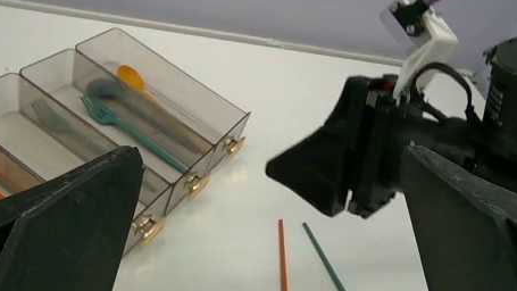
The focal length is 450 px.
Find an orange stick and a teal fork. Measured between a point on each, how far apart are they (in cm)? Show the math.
Orange stick: pixel (282, 248), depth ≈ 52.1 cm
Teal fork: pixel (100, 114), depth ≈ 55.9 cm
Difference across the image ≈ 27.8 cm
Depth difference = 55.9 - 52.1 = 3.8 cm
Distance = sqrt(difference across the image^2 + depth difference^2) = sqrt(27.8^2 + 3.8^2) = 28.1 cm
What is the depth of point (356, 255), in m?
0.554
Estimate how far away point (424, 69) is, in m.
0.285
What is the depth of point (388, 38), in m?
0.936
